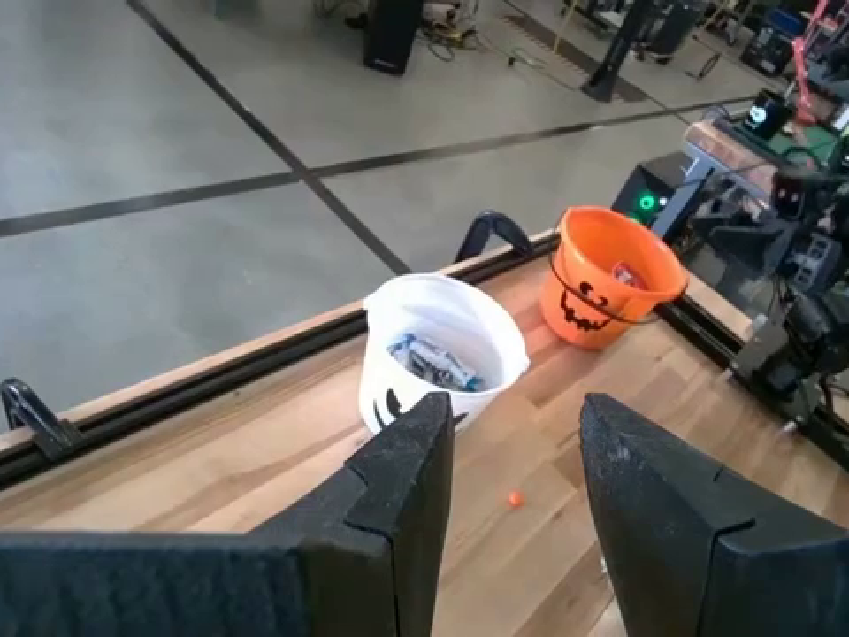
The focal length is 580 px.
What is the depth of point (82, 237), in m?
1.705
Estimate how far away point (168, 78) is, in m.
2.505
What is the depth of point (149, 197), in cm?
193.3
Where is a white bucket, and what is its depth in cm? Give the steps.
Location: (428, 306)
Edges: (365, 353), (526, 353)
Span in the image = 526 − 365 = 161 px
True span ≈ 14.9 cm
Distance from the camera = focal length × true span ÷ span in the image = 580 × 14.9 ÷ 161 = 53.7 cm
